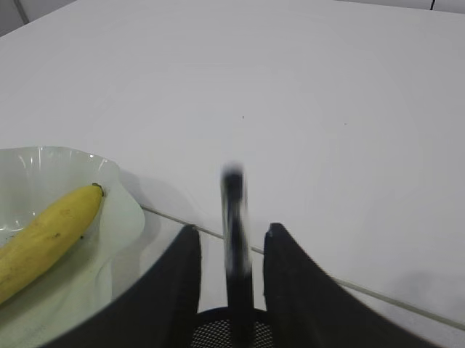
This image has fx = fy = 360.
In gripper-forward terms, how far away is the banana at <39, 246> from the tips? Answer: About 11cm
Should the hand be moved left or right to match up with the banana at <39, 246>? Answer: Left
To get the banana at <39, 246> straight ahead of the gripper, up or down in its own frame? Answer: Down
